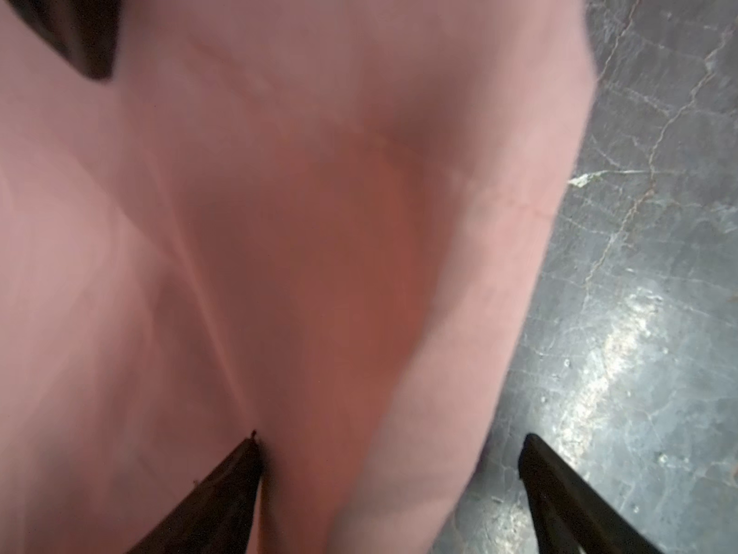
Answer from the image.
For this image, determine the depth of the spot at pixel 687,491.
Answer: Approximately 0.098 m.
What's the range from the camera to the spot at pixel 670,30?
Answer: Approximately 0.108 m.
Where along the depth axis is the spot at pixel 698,105, counting from the camera?
Answer: Approximately 0.104 m.
Estimate depth: the spot at pixel 534,413.
Answer: Approximately 0.111 m.
Tell me the distance between the camera and the spot at pixel 608,111.
Answer: Approximately 0.112 m.
Give the depth of the spot at pixel 283,465 relative to the camera.
Answer: Approximately 0.099 m.
